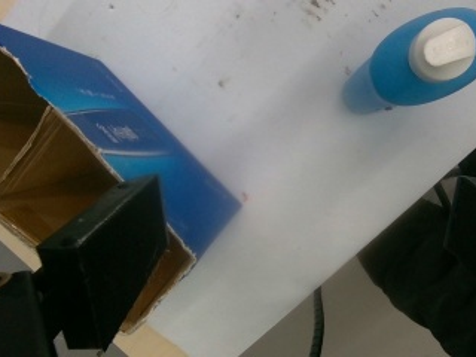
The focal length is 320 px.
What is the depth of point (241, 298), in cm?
41.9
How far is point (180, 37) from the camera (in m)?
0.37
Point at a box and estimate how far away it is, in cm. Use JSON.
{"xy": [61, 137], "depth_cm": 27.0}
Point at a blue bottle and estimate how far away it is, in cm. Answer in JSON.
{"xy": [432, 55], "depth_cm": 17.2}
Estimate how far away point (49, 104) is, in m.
0.23
